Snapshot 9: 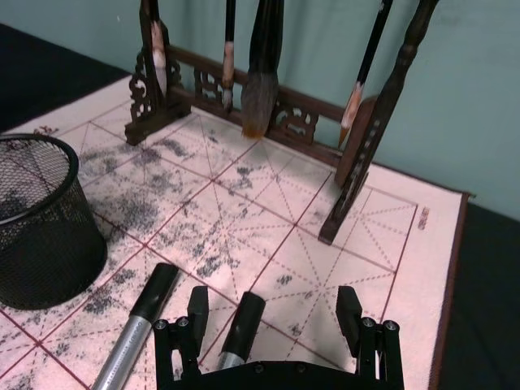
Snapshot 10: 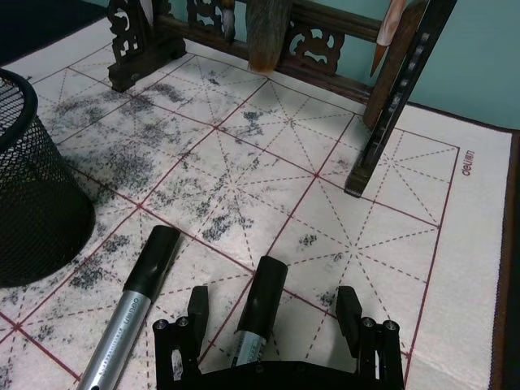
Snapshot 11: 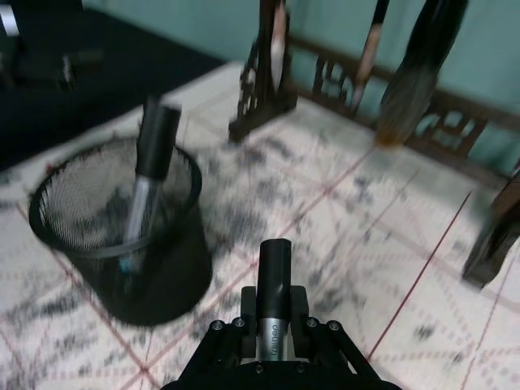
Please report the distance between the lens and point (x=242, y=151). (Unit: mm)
276 mm
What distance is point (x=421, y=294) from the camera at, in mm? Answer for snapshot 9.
263 mm
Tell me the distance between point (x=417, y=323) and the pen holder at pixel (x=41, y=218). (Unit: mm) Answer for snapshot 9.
272 mm
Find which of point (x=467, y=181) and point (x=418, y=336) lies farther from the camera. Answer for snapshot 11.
point (x=467, y=181)
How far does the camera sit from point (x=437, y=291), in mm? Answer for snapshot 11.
200 mm
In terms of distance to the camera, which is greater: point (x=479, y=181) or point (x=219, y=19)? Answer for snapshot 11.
point (x=219, y=19)
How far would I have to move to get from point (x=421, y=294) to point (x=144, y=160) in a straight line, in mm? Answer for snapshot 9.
305 mm
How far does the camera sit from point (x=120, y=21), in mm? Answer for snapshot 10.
288 mm
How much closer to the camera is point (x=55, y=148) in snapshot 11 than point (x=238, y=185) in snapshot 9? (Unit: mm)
56 mm
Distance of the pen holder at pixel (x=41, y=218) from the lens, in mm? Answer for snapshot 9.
188 mm
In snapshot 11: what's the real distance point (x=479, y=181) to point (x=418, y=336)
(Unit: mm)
140 mm
